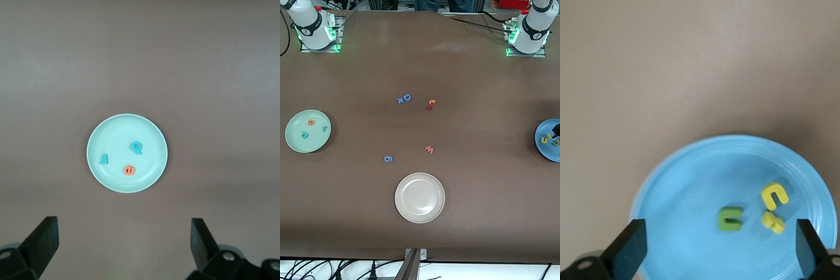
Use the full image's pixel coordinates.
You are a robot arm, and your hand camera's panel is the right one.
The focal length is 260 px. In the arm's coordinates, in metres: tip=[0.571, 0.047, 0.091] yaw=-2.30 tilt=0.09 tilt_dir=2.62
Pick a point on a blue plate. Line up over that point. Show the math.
Blue plate: pixel (677, 192)
Spot straight below the gripper: (726, 173)
Gap right in the picture: about -0.048 m
Gap up in the picture: about -0.018 m
Picture right, in the arm's axes = (cos(yaw), sin(yaw)) = (cos(-2.30), sin(-2.30)) = (-0.666, -0.746)
Picture up, in the arm's axes = (-sin(yaw), cos(yaw)) = (0.746, -0.666)
Move = gap right * picture right + gap up * picture up = -0.048 * (-0.666, -0.746) + (-0.018) * (0.746, -0.666) = (0.019, 0.048) m
New position = tip + move = (0.571, 0.047) + (0.019, 0.048) = (0.590, 0.095) m
Length of the move = sqrt(0.019^2 + 0.048^2) = 0.052 m
Lined up before the move (within 0.02 m)? 0.052 >= 0.02, so no
